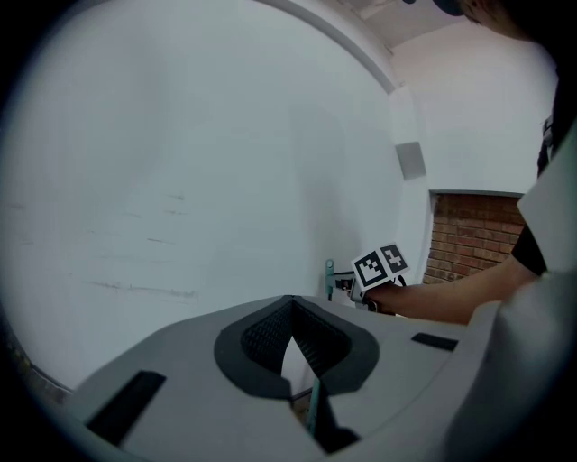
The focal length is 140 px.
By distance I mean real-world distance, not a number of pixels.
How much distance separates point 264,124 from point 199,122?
5.67 inches

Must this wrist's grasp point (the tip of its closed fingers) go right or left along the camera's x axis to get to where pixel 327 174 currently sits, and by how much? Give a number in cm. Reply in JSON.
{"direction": "right", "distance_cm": 10.5}

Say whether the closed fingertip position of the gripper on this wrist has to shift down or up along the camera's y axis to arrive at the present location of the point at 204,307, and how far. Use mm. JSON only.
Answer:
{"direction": "down", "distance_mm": 125}

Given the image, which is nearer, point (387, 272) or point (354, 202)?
point (387, 272)

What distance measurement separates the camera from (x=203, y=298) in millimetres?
260

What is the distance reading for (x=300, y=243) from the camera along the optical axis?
363 mm

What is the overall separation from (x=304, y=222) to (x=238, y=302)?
26.5cm

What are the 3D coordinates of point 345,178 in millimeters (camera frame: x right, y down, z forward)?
(186, -172, 415)

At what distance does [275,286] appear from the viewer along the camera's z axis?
34.3 cm

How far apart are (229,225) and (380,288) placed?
1.077 feet

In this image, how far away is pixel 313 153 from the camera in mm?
345

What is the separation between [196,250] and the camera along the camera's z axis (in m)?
0.245

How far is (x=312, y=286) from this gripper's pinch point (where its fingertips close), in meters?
0.326

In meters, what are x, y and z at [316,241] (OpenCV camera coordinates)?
(0.080, 0.032, 0.389)

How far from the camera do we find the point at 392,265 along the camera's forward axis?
0.200 m

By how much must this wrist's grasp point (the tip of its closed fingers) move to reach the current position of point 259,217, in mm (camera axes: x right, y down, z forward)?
(-75, -83, 190)

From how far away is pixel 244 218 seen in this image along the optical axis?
0.285 m

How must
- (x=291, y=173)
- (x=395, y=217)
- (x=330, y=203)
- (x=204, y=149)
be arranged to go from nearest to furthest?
(x=204, y=149), (x=291, y=173), (x=330, y=203), (x=395, y=217)

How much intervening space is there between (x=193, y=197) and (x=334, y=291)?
50.5cm

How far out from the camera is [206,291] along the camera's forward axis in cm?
26.3

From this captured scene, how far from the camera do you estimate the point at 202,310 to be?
10.23 inches

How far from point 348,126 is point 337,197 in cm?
27.6

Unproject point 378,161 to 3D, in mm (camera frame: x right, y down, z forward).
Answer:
(396, -309, 506)

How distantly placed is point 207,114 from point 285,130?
0.184 meters

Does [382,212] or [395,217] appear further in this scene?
[395,217]

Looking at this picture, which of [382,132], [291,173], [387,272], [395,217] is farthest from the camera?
[395,217]
